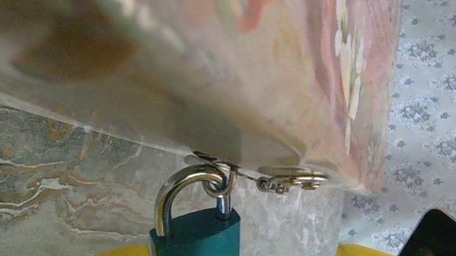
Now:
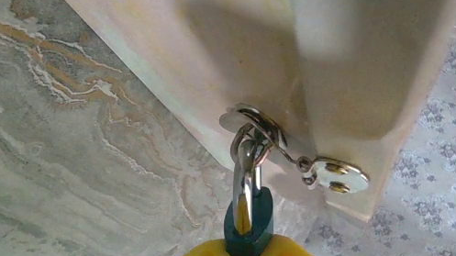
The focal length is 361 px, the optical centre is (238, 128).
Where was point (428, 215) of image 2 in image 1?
[453, 152]
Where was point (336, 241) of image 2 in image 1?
[372, 207]
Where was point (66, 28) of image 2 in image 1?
out of view
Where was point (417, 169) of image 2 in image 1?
[427, 111]
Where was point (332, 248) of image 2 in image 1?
[371, 215]
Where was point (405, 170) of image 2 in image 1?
[417, 115]
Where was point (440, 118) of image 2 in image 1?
[434, 54]
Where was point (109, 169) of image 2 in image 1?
[92, 252]
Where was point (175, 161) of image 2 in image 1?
hidden
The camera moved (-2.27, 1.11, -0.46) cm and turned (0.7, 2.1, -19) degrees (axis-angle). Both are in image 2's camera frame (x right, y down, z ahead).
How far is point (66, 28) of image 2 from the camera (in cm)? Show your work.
Match in image 1: out of view, so can't triangulate
Depth: about 9.5 cm
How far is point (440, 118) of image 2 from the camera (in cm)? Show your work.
Match in image 1: (434, 54)
Lens distortion: small
Corrected for the turn = (434, 54) rotated by (-0.7, -2.1, 19) degrees = (429, 124)
Disparity in x = 429 - 440 = -11 px
Pixels from centre = 429 - 238 = 191 px
Depth = (focal length * move right - pixels from centre * move ahead) / disparity = (361 * (-2.27) - 191 * (-0.46)) / (-11) = (-819.47 - (-87.86)) / (-11) = -731.61 / (-11) = 66.5 cm
